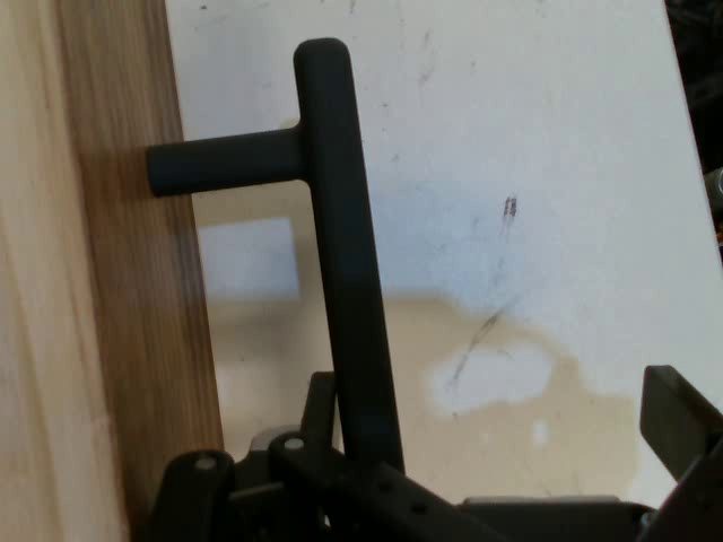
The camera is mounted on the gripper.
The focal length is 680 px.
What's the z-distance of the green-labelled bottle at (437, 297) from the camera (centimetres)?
Not in frame.
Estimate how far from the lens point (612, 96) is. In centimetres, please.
About 25.0 cm.
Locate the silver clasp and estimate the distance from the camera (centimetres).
Not found.
